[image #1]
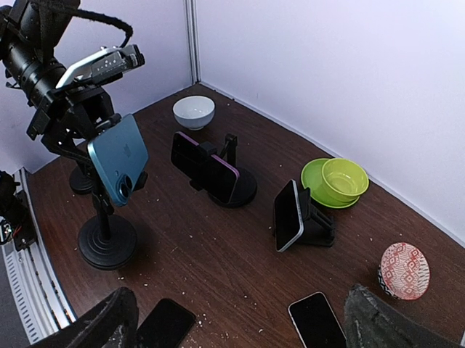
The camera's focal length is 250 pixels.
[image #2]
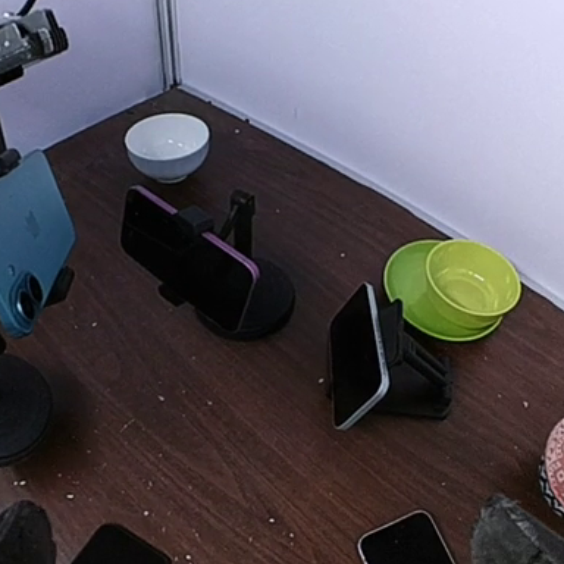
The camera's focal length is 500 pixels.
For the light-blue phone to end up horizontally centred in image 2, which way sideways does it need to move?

Right

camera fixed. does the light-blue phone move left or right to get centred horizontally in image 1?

Right

